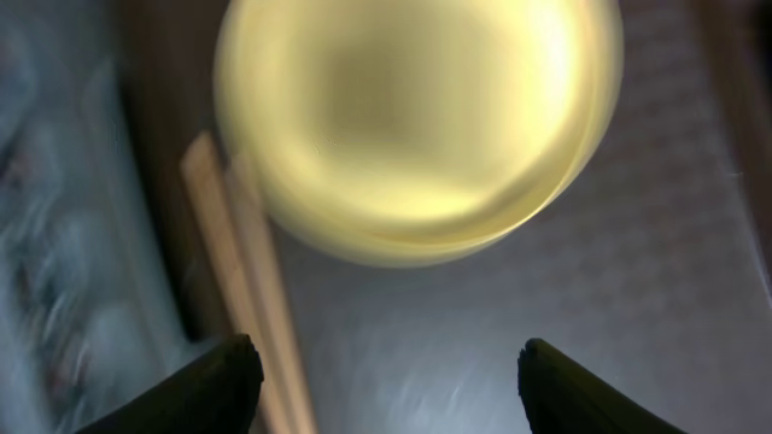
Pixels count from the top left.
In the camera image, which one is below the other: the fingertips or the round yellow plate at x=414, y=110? the fingertips
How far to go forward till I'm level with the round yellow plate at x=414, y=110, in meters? roughly 0.143 m
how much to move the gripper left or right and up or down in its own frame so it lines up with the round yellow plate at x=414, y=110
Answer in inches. right by 0.5 in, up by 1.2 in
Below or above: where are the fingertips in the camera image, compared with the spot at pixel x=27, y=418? above
